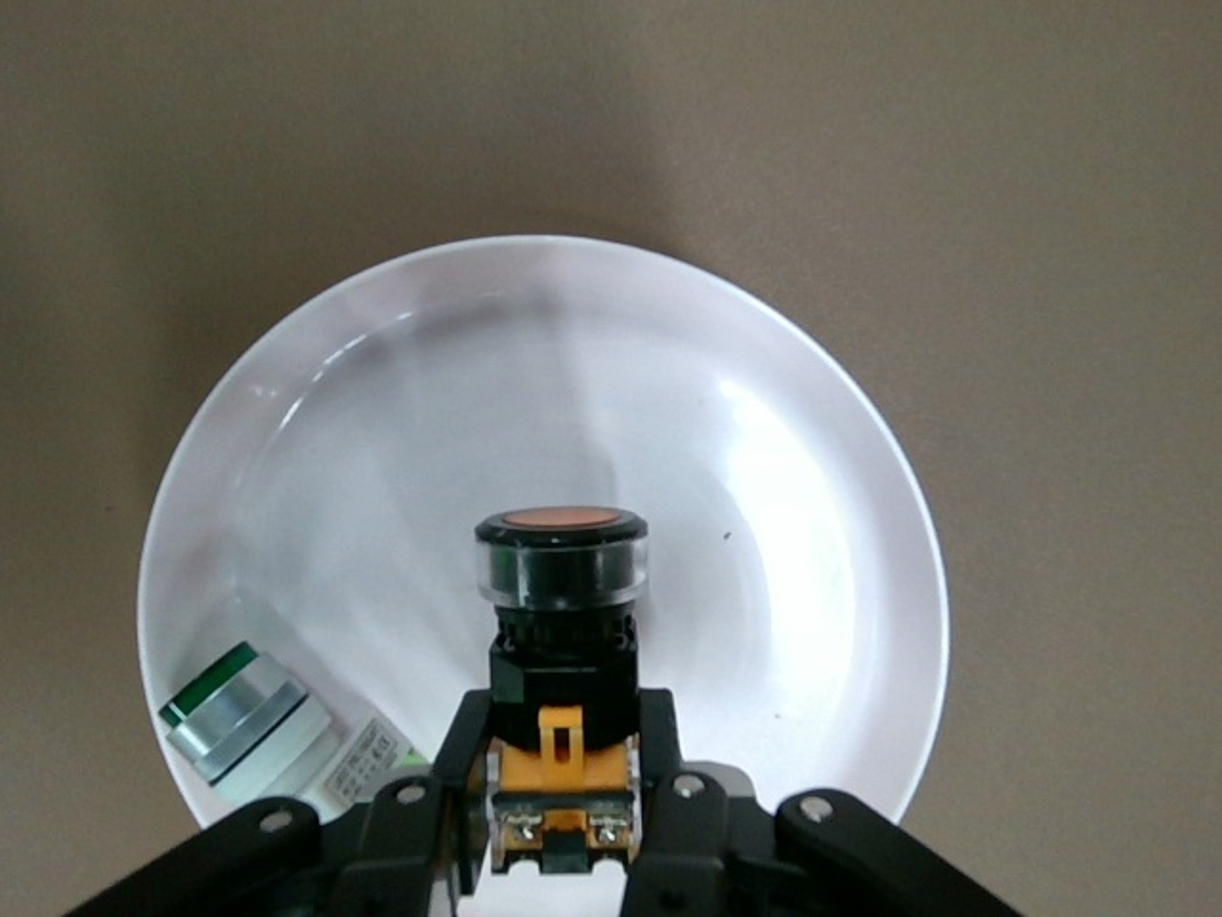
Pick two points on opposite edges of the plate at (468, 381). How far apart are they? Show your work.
Real size ≈ 17.2 cm
Edges: (170, 462), (938, 554)
Size in pixels = sqrt((938 - 170)^2 + (554 - 462)^2) = 773 px
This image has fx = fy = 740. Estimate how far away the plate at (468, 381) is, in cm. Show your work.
Distance = focal length * real size / size in pixels = 740 * 17.2 / 773 = 16.5 cm
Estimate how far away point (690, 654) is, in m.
0.185
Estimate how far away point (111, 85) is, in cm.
17.0
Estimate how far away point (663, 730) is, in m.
0.138
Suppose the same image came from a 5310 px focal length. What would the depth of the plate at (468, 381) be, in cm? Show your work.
Distance = focal length * real size / size in pixels = 5310 * 17.2 / 773 = 118.2 cm
